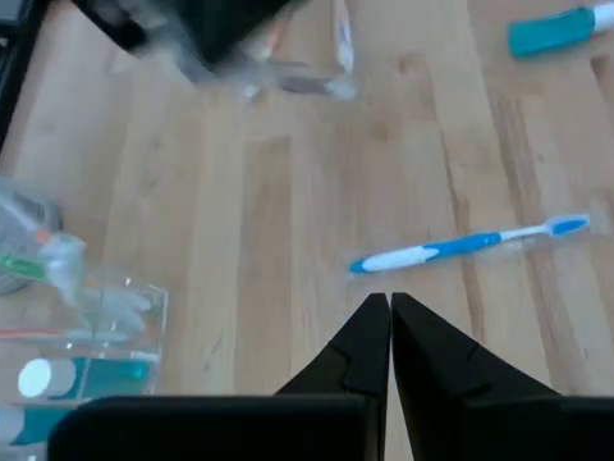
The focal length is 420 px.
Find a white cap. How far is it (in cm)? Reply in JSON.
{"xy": [46, 377], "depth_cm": 24.9}
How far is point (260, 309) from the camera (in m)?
0.342
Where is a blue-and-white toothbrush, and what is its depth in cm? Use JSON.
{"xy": [562, 226], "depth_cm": 30.9}
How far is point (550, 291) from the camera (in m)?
0.305
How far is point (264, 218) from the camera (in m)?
0.373
